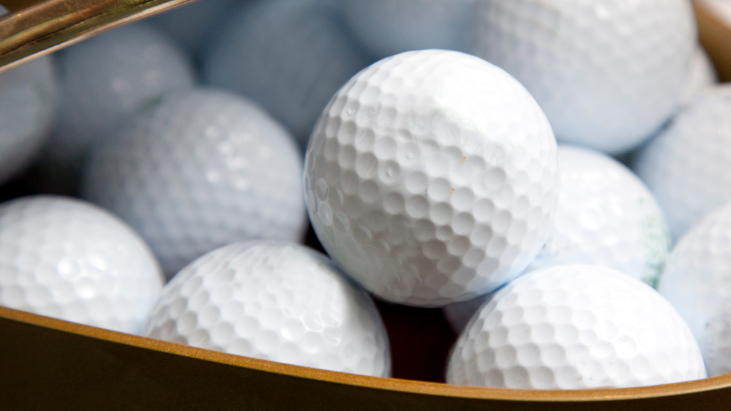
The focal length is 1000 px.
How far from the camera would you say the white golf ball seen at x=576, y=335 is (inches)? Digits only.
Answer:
6.4
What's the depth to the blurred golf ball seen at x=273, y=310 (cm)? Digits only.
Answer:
16.9
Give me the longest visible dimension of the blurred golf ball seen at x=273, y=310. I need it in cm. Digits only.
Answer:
3.9
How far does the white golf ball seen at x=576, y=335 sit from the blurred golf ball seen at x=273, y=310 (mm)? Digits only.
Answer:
51
